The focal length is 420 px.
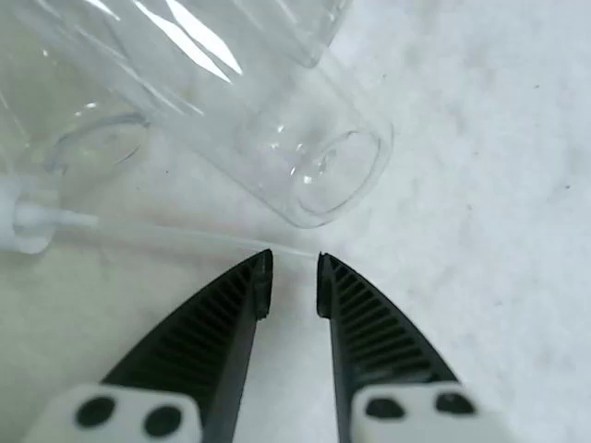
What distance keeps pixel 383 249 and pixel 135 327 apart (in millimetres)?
89

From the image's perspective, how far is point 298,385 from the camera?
5.73 inches

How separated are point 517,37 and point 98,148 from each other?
0.151 metres

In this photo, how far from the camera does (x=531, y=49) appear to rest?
149 millimetres

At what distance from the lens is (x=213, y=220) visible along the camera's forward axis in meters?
0.143

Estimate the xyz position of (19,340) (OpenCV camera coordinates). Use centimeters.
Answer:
(-9.4, 3.9, 13.8)

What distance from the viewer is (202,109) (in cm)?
14.1

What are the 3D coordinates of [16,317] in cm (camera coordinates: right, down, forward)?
(-9.6, 3.2, 13.8)

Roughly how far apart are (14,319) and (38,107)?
0.232 ft

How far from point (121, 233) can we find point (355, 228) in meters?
0.080

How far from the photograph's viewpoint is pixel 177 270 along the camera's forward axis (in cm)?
14.1

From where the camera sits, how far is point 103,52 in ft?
0.450

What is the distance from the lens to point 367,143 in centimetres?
14.6

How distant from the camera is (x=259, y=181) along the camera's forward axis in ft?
0.470

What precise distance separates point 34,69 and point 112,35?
0.090 ft

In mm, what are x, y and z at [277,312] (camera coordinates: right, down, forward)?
(-9, 32, 145)

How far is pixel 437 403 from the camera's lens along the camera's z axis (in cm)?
7.9
